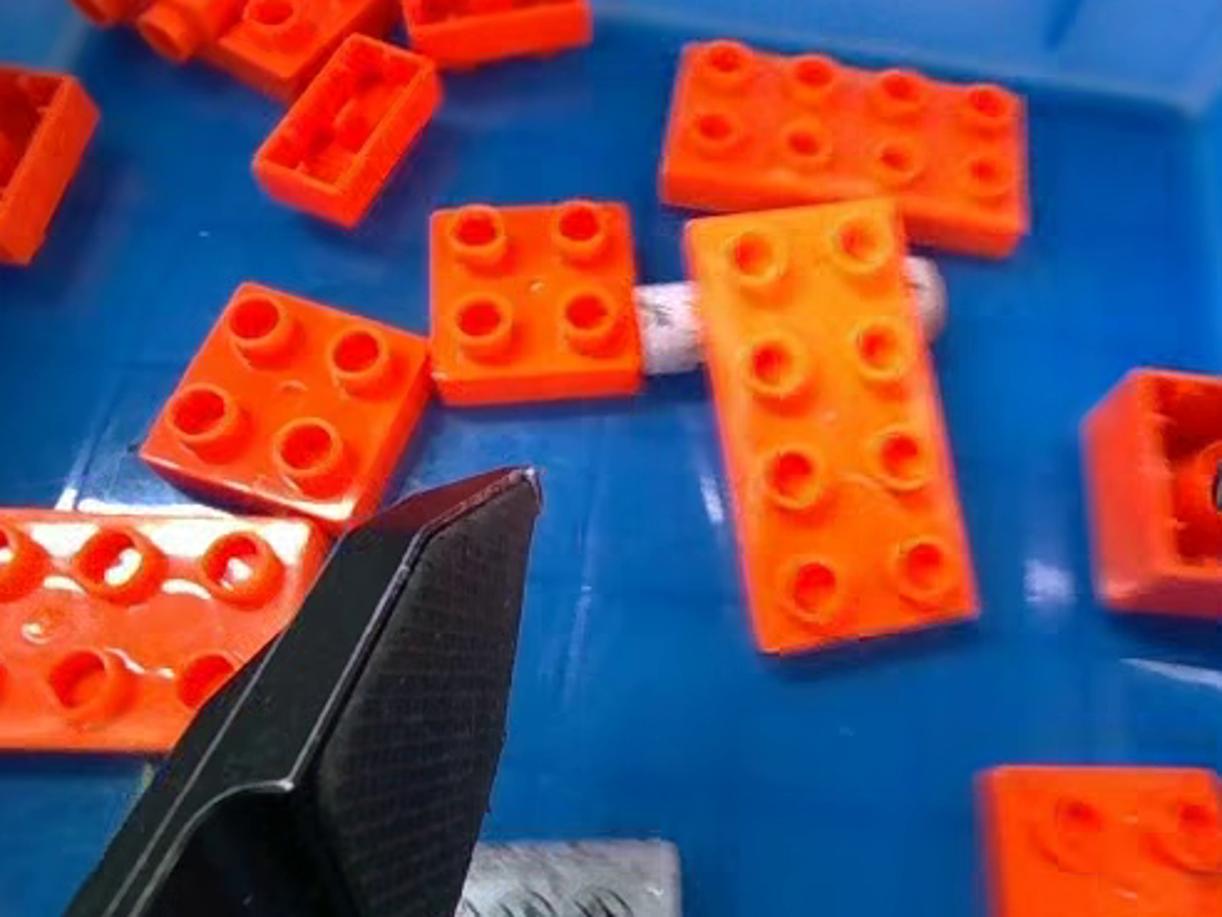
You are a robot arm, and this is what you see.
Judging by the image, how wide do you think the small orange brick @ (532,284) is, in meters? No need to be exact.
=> 0.03m or so.
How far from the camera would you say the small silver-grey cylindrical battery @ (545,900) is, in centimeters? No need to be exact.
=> It's 12cm away.
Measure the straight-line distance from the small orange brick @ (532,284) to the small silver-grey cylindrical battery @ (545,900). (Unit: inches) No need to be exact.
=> Close to 4in.
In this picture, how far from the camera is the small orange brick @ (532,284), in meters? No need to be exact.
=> Maybe 0.16m.
